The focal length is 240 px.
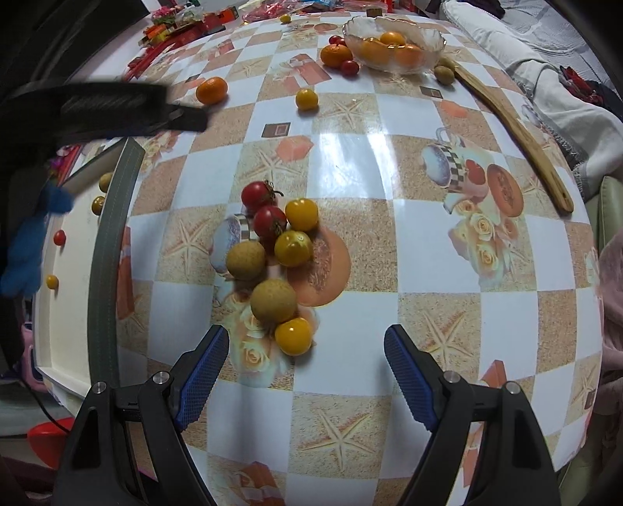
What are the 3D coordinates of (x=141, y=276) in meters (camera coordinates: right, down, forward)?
(-0.148, 0.010, 0.180)

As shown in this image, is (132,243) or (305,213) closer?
(305,213)

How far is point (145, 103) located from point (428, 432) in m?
0.239

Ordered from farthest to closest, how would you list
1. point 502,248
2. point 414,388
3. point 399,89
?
point 399,89 → point 502,248 → point 414,388

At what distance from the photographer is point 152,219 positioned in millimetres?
194

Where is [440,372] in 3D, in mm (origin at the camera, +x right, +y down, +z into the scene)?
(51, 41, 74)

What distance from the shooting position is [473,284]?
0.134 meters

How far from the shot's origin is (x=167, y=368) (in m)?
0.155

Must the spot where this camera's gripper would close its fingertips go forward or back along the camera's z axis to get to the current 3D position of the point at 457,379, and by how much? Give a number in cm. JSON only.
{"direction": "back", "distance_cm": 6.2}

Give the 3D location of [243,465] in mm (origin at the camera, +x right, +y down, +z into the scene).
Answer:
(-46, 148, 126)

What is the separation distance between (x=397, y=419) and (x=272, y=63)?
40.3 cm

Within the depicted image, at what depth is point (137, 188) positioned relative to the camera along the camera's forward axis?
8.37 inches

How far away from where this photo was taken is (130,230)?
19.7cm

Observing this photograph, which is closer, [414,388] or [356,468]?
[414,388]

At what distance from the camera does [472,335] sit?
0.415ft

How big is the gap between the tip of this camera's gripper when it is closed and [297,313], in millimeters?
23

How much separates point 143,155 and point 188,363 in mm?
275

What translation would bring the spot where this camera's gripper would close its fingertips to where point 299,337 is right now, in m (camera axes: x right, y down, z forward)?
(-0.005, 0.004, 0.001)

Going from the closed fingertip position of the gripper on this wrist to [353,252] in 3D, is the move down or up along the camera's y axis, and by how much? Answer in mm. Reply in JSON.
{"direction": "up", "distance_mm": 45}

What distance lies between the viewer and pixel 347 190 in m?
0.166

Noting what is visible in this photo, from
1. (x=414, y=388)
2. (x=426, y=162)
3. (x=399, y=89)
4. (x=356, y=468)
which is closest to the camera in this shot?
(x=414, y=388)

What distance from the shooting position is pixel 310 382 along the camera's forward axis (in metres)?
0.138

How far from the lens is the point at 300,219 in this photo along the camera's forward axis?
151 millimetres

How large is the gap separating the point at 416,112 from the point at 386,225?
5.22 inches

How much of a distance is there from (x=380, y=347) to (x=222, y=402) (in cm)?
11.5

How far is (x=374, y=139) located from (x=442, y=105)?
105 mm
